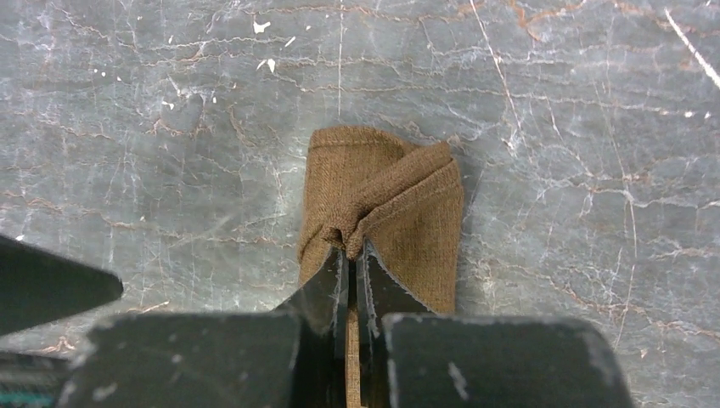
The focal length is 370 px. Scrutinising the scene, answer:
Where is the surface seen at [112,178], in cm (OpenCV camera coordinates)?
(-16.4, -1.8, 24.2)

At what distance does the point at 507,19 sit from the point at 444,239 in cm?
11.8

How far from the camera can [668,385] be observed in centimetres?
16.6

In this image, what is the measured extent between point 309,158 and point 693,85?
18.5cm

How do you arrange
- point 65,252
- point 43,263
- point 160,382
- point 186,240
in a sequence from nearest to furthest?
1. point 160,382
2. point 43,263
3. point 186,240
4. point 65,252

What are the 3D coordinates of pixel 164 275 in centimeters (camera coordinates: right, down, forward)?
(-12.2, 4.4, 23.1)

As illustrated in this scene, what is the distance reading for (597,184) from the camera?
176mm

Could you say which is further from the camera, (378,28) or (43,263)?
(378,28)

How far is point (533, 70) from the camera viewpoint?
18.4 centimetres

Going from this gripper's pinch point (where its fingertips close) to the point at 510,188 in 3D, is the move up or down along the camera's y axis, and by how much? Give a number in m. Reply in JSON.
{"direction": "up", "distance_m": 0.025}

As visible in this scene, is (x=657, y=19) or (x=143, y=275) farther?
(x=143, y=275)

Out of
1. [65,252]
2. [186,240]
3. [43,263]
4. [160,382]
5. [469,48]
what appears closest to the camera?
[160,382]

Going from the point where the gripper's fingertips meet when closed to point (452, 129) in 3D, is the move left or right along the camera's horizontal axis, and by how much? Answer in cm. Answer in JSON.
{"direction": "right", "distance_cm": 5.1}

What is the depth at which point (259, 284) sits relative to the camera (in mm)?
215

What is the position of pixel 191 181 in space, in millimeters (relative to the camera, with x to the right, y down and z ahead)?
(-104, -15, 228)

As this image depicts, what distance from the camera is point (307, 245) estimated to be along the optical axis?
0.636 ft

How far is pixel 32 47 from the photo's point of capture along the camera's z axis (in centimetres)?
26.2

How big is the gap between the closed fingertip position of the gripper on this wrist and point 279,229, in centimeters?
7.7

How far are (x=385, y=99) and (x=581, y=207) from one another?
113 mm

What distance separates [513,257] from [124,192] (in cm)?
24.1

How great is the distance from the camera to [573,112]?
17.9cm

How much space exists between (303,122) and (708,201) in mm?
201

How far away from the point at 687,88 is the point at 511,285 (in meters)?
0.121

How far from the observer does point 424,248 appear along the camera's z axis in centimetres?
17.2

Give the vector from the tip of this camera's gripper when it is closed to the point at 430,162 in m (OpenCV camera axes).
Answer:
(0.033, -0.035, 0.011)

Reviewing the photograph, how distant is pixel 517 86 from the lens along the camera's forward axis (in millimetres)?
185

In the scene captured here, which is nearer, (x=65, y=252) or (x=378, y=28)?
(x=378, y=28)
